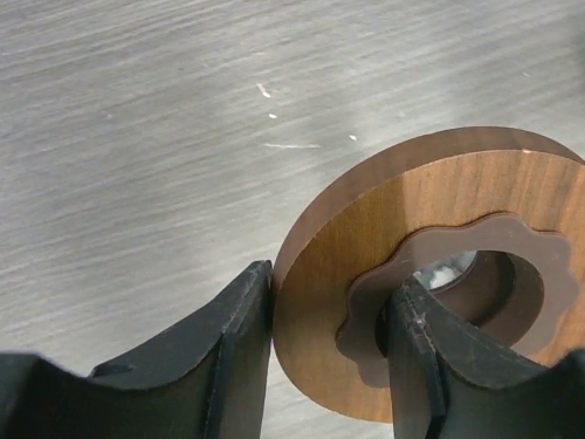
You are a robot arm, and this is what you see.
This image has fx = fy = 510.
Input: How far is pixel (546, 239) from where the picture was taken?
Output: Its depth is about 119 mm.
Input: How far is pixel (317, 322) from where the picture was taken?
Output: Its depth is about 130 mm.
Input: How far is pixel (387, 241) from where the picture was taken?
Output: Its depth is about 117 mm.
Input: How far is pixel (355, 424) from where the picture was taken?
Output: Its depth is about 375 mm.
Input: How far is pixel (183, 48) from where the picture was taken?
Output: Its depth is about 332 mm.
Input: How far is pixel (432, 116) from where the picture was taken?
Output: Its depth is about 341 mm.
